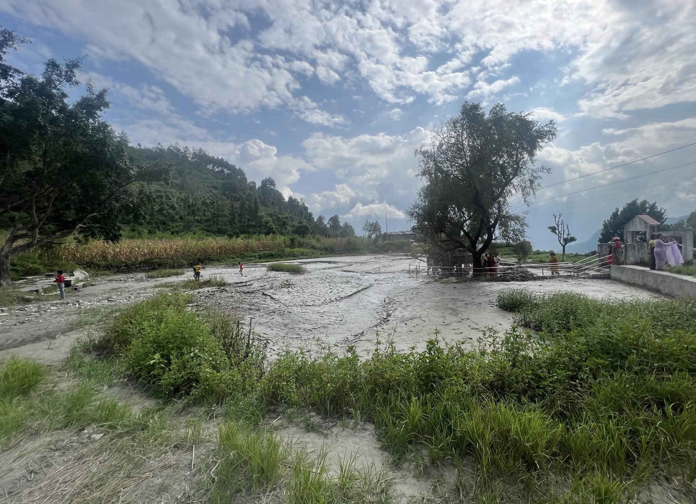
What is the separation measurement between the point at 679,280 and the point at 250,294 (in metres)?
17.4

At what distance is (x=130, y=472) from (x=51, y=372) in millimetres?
4067

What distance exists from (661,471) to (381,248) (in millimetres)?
70779

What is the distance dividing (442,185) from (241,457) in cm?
1907

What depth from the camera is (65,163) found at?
15077 millimetres

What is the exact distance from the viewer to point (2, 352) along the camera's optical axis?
22.3 feet

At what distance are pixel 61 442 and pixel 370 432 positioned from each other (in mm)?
3243

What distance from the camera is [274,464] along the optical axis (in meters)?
2.66

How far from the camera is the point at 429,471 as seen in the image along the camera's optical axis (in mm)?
2767

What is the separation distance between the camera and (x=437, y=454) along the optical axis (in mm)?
2850

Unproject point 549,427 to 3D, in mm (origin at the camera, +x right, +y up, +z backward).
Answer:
(1987, -1727, -2995)

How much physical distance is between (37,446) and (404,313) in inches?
382

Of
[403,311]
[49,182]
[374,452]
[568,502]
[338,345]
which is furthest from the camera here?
[49,182]

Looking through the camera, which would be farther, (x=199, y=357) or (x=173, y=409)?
(x=199, y=357)

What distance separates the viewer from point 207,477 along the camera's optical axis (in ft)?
8.62

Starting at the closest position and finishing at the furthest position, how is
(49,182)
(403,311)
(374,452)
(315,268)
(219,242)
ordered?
(374,452) → (403,311) → (49,182) → (315,268) → (219,242)

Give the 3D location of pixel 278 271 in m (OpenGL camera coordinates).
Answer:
(-6.24, -1.80, -28.05)

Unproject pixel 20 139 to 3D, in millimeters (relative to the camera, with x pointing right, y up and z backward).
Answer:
(-13587, 4665, -13010)

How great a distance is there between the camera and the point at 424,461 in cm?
286

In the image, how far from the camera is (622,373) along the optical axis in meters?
3.57

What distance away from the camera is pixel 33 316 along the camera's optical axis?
10.4m

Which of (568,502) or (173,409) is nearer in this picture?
(568,502)

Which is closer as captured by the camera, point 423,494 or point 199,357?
point 423,494
